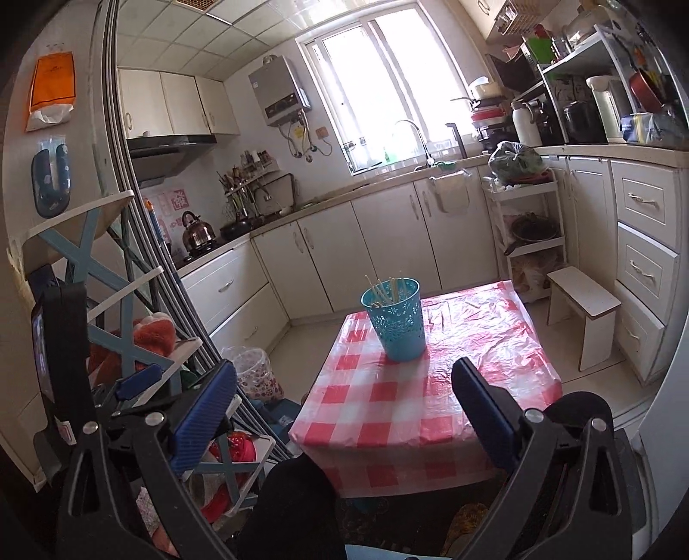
Seen from the camera, the sticks at (x=391, y=293) lies at a depth of 62.8 cm.
The holder at (x=398, y=323) and the sticks at (x=391, y=293) are 11.1 cm apart.
The spot at pixel (x=153, y=219) lies at roughly 68.6 cm from the camera.
Relative to the camera, the spot at pixel (x=401, y=499) sits at a depth of 59.1 cm.
The camera sees the spot at pixel (x=223, y=275) at a depth of 144.4 cm.
The holder at (x=398, y=323) is at a depth of 53.6 cm.
